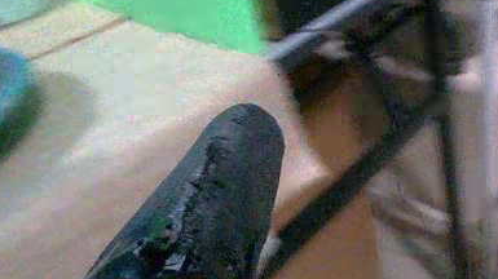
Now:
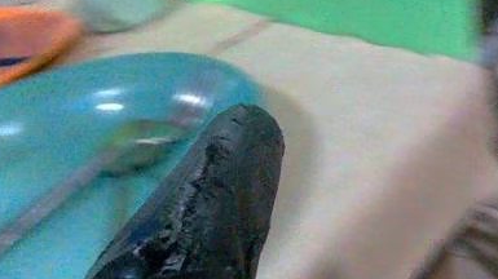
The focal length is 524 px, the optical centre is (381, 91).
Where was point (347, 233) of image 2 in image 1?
[58, 212]
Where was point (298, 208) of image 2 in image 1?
[25, 189]
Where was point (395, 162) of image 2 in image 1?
[136, 148]
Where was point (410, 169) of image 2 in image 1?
[152, 156]
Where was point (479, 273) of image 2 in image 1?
[414, 270]
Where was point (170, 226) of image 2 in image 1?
on the gripper
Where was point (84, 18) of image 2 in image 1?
out of view
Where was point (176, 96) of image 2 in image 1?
out of view
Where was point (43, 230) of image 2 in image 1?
out of view
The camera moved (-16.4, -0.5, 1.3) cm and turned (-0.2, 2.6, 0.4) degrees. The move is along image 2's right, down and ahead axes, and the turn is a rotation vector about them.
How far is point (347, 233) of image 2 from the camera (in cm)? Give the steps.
In image 1: (58, 212)
Lens distortion: small
Corrected for the turn = (58, 212) rotated by (0.2, -2.6, -0.4) degrees = (25, 216)
Parallax in x = 25 - 347 = -322 px
Pixels from centre = 25 - 381 = -356 px
Depth = (focal length * move right - pixels from centre * move ahead) / parallax = (524 * (-16.4) - (-356) * 1.3) / (-322) = (-8593.6 - (-462.8)) / (-322) = -8130.8 / (-322) = 25.3 cm
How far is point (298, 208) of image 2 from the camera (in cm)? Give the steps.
In image 1: (25, 189)
Lens distortion: small
Corrected for the turn = (25, 189) rotated by (0.2, -2.6, -0.4) degrees = (-10, 193)
Parallax in x = -10 - 298 = -308 px
Pixels from centre = -10 - 381 = -391 px
Depth = (focal length * move right - pixels from centre * move ahead) / parallax = (524 * (-16.4) - (-391) * 1.3) / (-308) = (-8593.6 - (-508.3)) / (-308) = -8085.3 / (-308) = 26.3 cm
